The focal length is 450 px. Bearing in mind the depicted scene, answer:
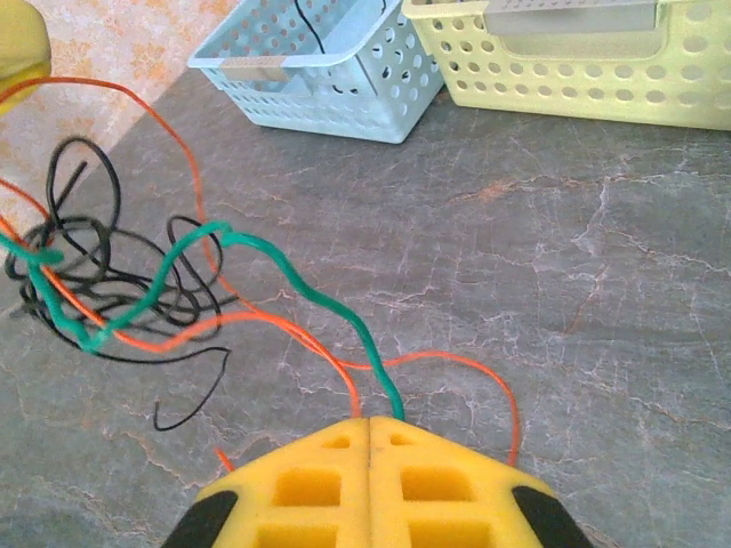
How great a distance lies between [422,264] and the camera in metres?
0.26

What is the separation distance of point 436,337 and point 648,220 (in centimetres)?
11.9

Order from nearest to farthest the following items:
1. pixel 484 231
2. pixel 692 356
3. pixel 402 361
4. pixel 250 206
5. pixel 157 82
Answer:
pixel 692 356, pixel 402 361, pixel 484 231, pixel 250 206, pixel 157 82

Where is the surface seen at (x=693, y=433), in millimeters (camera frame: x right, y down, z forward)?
(122, 61, 166)

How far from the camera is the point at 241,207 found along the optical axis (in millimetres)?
382

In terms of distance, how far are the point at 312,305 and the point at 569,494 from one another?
174mm

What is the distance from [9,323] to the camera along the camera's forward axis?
0.46 metres

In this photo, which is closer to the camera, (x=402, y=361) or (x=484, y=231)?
(x=402, y=361)

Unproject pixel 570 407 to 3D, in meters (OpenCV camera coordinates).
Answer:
(0.085, 0.058, 0.189)

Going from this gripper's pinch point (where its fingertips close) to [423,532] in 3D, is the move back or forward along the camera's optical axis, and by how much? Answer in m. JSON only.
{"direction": "back", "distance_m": 0.035}

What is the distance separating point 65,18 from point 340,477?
0.69 m

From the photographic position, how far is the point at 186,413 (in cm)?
28.4

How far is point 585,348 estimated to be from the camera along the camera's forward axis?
0.652 ft

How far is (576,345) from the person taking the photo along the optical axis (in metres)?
0.20

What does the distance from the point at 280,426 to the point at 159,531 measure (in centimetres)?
9.0

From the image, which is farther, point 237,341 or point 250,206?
point 250,206

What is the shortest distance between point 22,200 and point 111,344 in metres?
0.36

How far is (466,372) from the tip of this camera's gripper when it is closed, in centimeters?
13.3

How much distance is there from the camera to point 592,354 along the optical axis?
0.644ft

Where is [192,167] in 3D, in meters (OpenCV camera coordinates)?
(-0.183, -0.106, 0.459)

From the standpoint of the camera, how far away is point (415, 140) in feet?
1.07

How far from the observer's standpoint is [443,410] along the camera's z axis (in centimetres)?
21.2

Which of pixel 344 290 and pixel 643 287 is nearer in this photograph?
pixel 643 287

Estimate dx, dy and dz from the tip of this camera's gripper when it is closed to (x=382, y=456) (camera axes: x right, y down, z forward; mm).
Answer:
(2, -4, -20)

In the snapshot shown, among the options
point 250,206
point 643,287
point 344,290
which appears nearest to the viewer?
point 643,287

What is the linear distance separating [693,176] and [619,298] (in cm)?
7.6

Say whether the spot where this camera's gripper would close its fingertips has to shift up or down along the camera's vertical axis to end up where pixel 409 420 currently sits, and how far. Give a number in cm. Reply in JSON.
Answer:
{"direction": "down", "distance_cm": 3.8}
